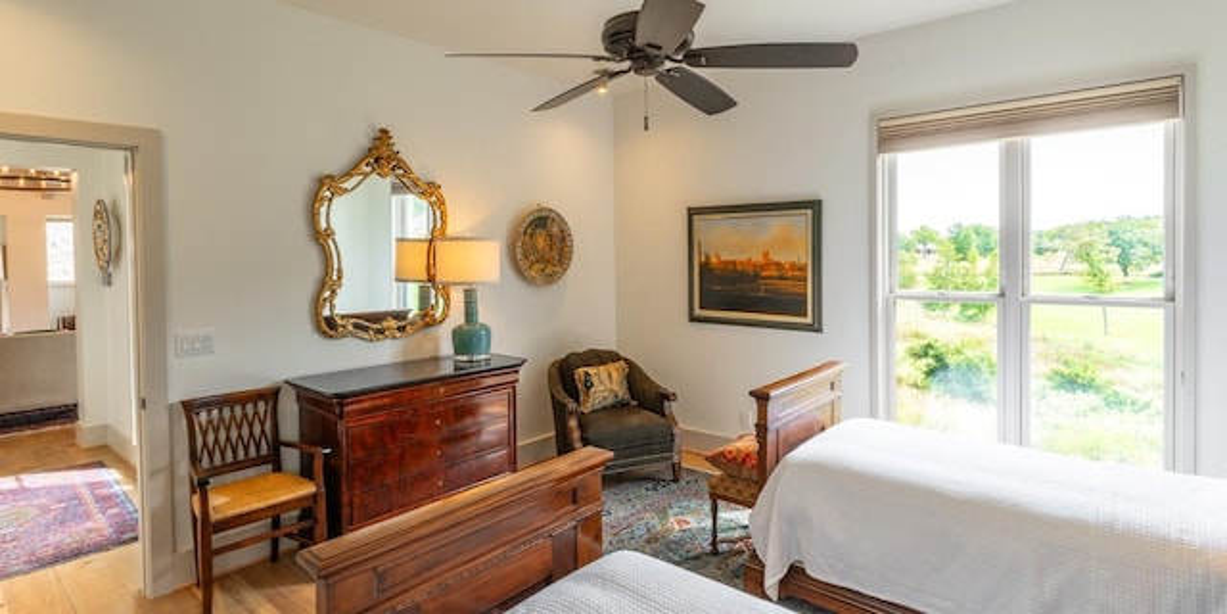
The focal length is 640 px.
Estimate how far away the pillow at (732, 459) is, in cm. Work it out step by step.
Opposite edges: (704, 457), (759, 457)
True size ≈ 27.9 cm
Size in the image = 759 - 704 = 55 px
Distance from the camera = focal length · true size / size in the image = 640 · 27.9 / 55 = 324.7 cm
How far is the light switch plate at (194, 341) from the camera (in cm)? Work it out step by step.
Opposite edges: (173, 343), (214, 343)
True size ≈ 19.8 cm
Size in the image = 214 - 173 = 41 px
Distance from the camera = focal length · true size / size in the image = 640 · 19.8 / 41 = 309.1 cm
